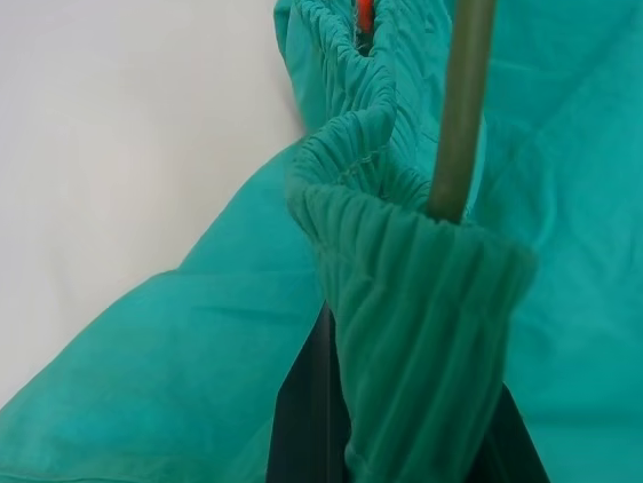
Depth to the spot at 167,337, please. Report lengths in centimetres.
Approximately 14.3 centimetres.

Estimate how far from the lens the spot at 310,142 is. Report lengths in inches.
Approximately 2.9 inches.

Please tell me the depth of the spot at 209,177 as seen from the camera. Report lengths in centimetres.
Approximately 20.0 centimetres.

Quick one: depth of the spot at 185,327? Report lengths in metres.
Approximately 0.143 metres.

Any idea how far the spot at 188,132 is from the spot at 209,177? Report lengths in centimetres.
Approximately 2.7 centimetres.

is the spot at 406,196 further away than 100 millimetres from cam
Nope.

